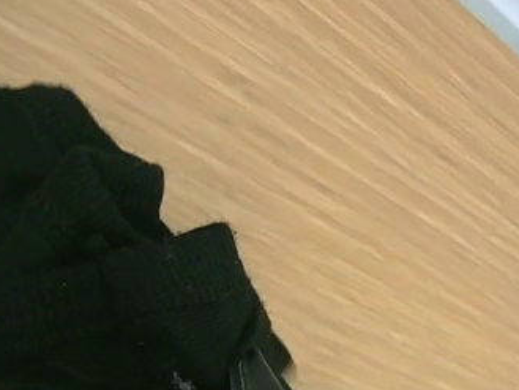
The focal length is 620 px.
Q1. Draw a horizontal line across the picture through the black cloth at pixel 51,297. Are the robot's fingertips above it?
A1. no

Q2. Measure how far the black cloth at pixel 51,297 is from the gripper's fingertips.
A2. roughly 4 cm

